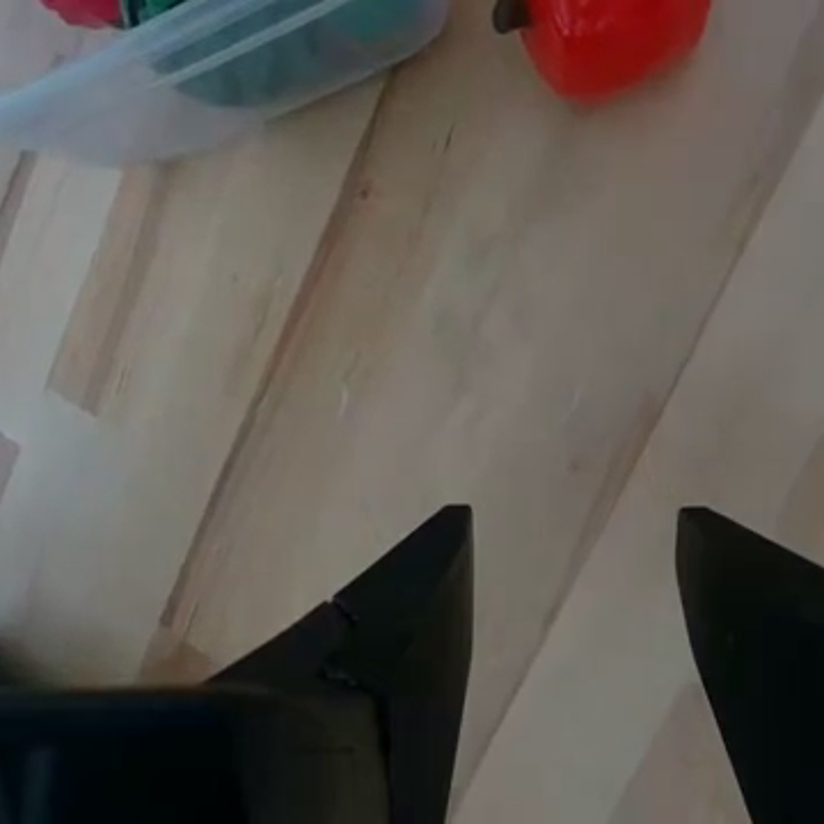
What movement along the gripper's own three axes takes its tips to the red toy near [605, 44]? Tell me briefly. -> Move 0.016 meters right, 0.084 meters up and 0.137 meters forward.
